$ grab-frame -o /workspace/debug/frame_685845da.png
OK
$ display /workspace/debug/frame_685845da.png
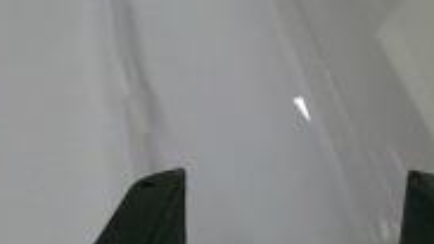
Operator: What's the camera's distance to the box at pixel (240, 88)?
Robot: around 20.4 centimetres
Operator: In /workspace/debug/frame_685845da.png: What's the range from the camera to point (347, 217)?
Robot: around 16.6 centimetres
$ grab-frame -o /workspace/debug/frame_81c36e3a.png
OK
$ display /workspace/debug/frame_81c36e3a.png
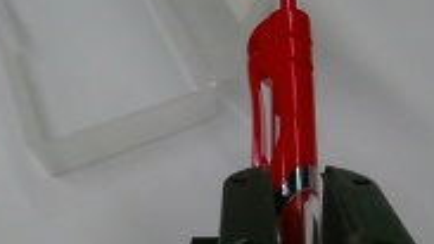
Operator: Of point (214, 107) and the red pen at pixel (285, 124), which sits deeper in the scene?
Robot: point (214, 107)
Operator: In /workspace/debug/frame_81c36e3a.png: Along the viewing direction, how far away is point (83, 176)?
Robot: around 19.5 centimetres
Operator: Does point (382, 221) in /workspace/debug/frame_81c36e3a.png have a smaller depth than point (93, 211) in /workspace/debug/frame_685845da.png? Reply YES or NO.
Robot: YES
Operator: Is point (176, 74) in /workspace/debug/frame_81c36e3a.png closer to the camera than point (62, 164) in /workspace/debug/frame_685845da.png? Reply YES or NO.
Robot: NO
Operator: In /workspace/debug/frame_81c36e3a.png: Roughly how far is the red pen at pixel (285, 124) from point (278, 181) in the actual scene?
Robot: around 1.1 centimetres
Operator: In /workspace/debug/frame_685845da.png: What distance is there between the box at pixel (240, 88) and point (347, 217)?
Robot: around 6.7 centimetres
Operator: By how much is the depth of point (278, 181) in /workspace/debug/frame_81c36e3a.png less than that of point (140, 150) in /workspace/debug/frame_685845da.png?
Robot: 9.4 centimetres
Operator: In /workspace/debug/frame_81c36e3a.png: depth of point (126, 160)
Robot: around 19.9 centimetres
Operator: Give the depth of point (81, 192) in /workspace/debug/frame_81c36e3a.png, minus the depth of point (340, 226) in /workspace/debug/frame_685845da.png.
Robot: 2.7 centimetres
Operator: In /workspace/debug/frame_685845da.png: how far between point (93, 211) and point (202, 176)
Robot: around 3.9 centimetres
